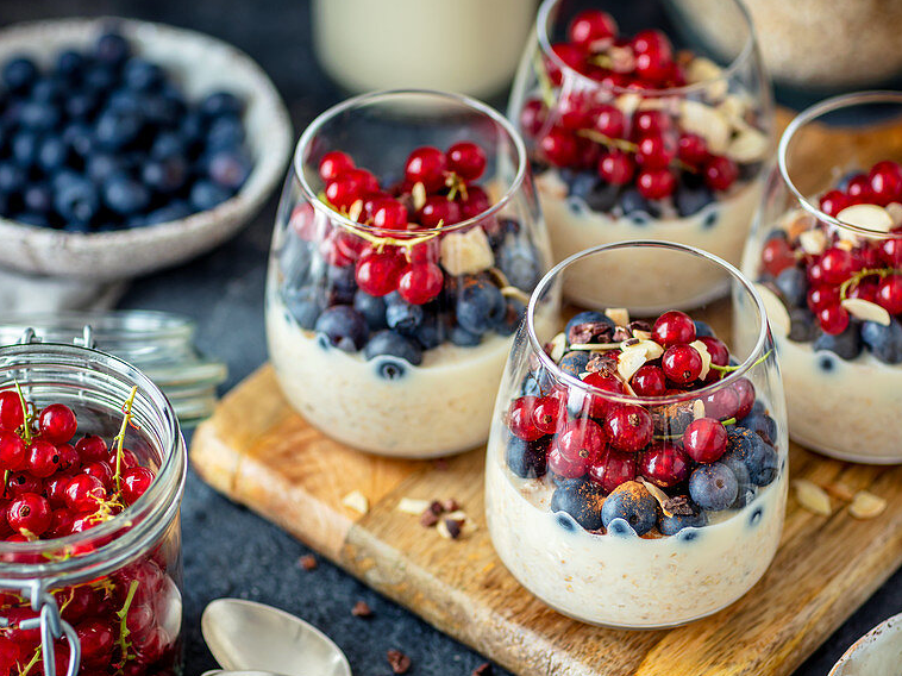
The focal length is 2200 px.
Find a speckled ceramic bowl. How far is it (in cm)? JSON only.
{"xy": [108, 246], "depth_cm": 76.1}
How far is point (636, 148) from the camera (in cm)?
71.7
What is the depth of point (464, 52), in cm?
85.9
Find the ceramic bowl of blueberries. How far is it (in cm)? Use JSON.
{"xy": [89, 144], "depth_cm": 80.6}
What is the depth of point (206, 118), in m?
0.824
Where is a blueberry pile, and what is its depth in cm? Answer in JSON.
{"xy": [93, 142], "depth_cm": 80.8}
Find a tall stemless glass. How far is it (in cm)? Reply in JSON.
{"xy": [640, 448], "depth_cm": 61.6}
